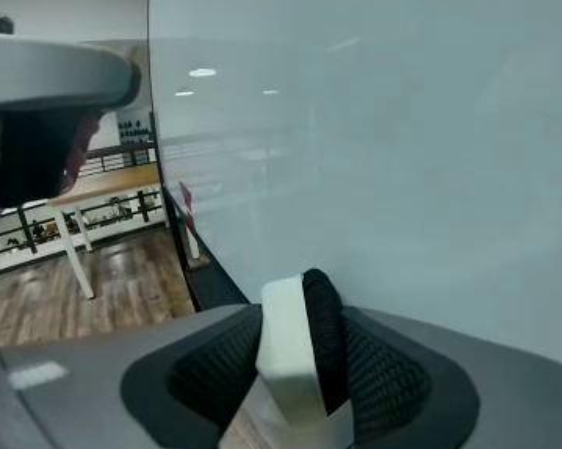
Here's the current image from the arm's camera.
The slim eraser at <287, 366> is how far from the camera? The camera is 3.5 inches from the slim eraser at <287, 366>.
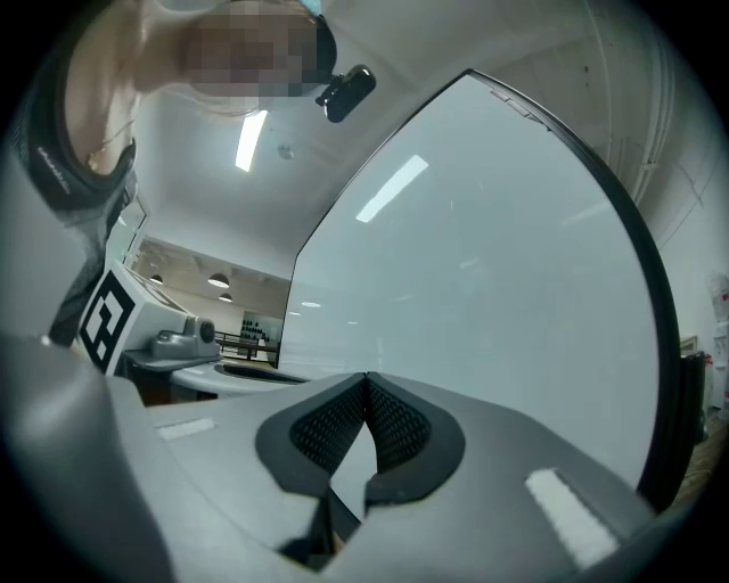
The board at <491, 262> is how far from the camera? The camera is 5.8 inches from the board at <491, 262>.
